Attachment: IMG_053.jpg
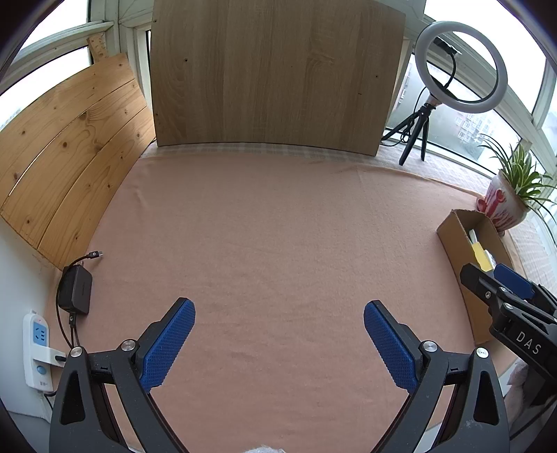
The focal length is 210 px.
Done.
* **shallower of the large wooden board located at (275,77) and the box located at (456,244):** the box
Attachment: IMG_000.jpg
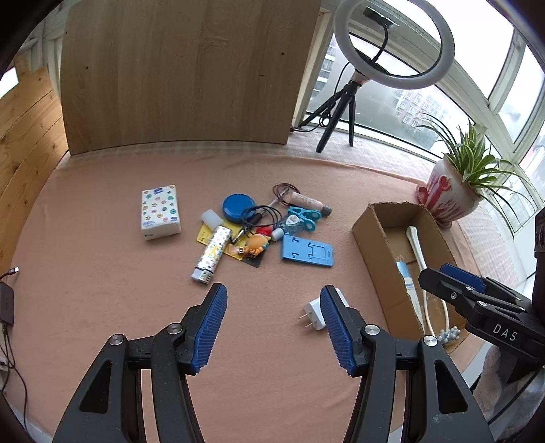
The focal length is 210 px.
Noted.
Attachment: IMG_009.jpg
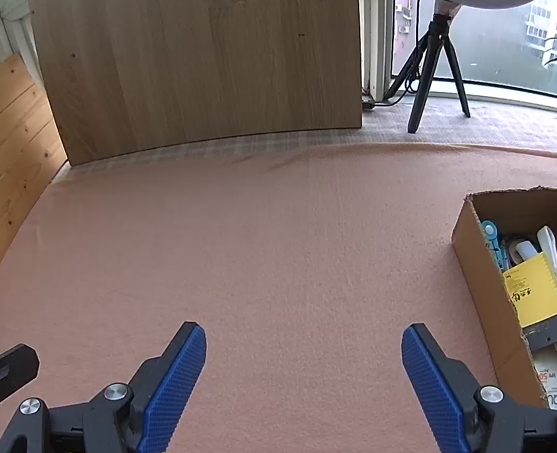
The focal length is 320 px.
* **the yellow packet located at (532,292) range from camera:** 20.9cm
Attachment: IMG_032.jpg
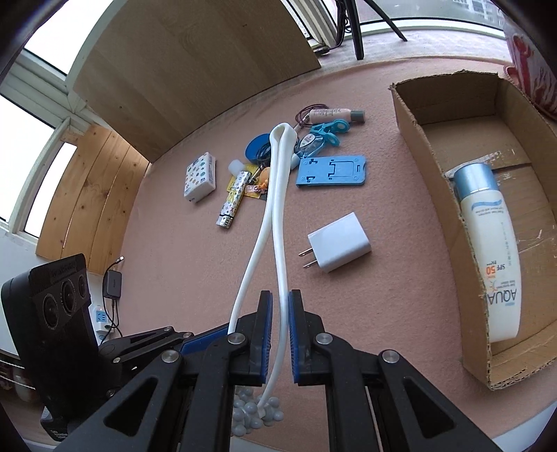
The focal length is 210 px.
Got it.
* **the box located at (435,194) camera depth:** 14.0cm
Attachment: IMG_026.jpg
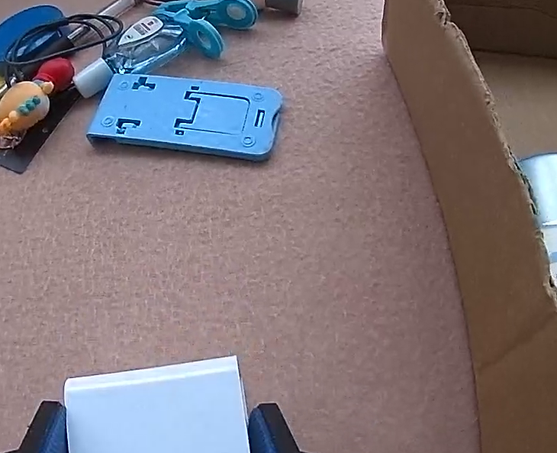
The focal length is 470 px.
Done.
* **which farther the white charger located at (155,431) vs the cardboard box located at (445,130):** the cardboard box
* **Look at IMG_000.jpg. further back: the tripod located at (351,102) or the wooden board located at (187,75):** the tripod
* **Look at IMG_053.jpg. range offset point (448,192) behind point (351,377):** 26.2cm
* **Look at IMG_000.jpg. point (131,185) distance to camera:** 31.0cm
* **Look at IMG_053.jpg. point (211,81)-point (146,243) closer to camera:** point (146,243)
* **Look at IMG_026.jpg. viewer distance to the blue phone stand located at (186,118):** 18.3cm
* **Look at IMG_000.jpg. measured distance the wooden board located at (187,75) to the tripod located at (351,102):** 38.3cm
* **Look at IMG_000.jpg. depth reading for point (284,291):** 26.5cm
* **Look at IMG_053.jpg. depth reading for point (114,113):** 30.8cm
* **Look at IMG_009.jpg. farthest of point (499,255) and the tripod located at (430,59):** the tripod located at (430,59)
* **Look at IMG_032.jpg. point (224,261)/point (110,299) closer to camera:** point (224,261)
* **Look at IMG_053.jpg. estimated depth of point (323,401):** 19.5cm
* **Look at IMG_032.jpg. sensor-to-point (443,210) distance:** 12.6cm
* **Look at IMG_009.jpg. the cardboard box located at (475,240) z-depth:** 24.7cm
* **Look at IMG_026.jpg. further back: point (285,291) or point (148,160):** point (148,160)
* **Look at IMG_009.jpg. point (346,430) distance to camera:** 20.5cm
